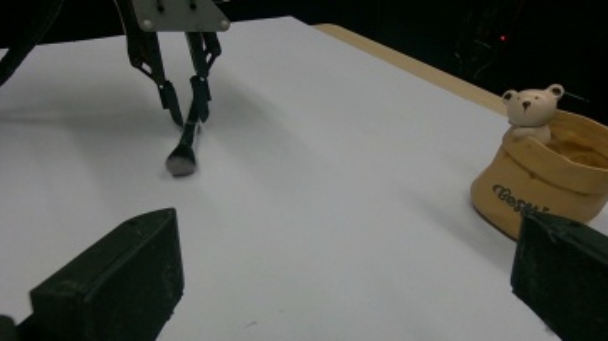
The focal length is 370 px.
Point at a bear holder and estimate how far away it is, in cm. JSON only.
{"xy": [556, 172], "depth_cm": 22.6}
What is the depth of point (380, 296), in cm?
22.8
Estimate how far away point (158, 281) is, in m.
0.078
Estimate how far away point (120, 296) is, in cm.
6.5
